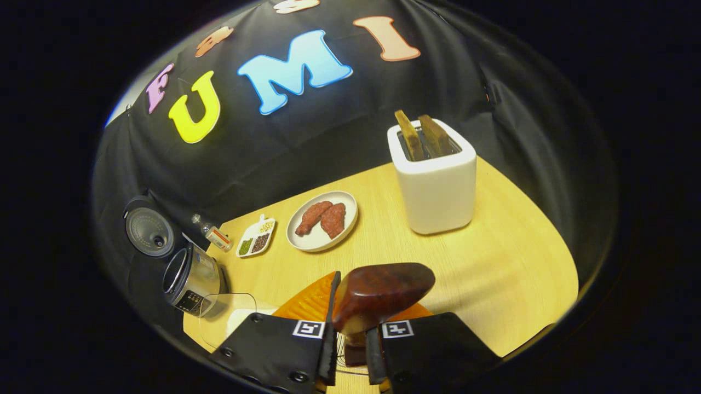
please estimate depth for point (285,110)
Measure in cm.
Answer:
~55.7 cm
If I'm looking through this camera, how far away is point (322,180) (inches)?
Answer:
~30.1 in
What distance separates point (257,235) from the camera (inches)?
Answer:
~20.9 in
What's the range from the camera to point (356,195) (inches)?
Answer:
~20.4 in
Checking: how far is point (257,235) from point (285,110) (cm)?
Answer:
~53.0 cm
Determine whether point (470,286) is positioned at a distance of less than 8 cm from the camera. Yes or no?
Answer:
No
